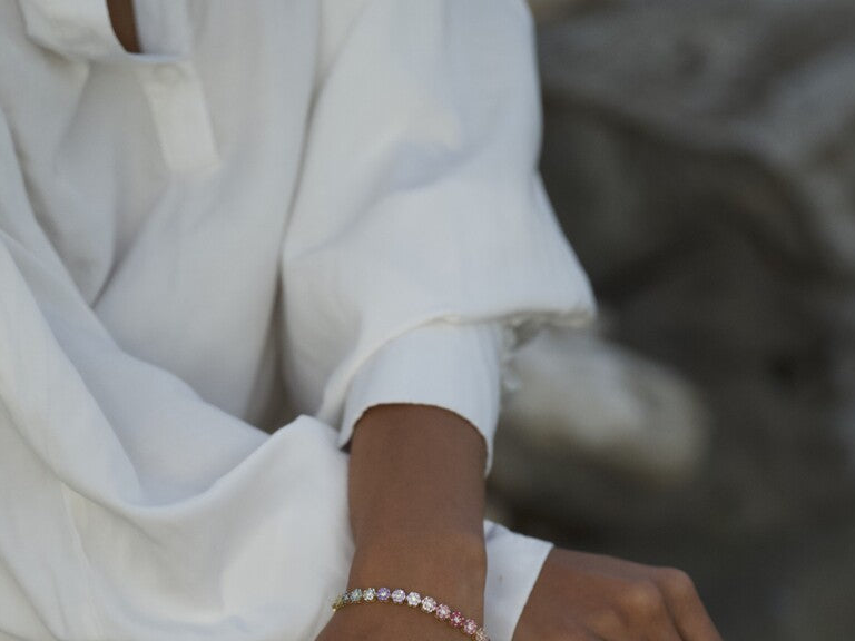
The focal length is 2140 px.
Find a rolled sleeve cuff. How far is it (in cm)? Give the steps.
Pixel: (435, 376)
Edge pixels: (349, 390), (500, 365)
Size in pixels = sqrt((500 - 349)^2 + (390 - 365)^2) = 153 px
Actual size: about 7.2 cm
Distance = focal length * actual size / size in pixels = 2140 * 7.2 / 153 = 100.7 cm
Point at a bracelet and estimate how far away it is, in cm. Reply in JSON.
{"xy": [421, 605], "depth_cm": 90.2}
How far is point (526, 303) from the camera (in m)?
1.046
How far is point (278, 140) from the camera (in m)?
1.056
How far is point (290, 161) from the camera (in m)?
1.062
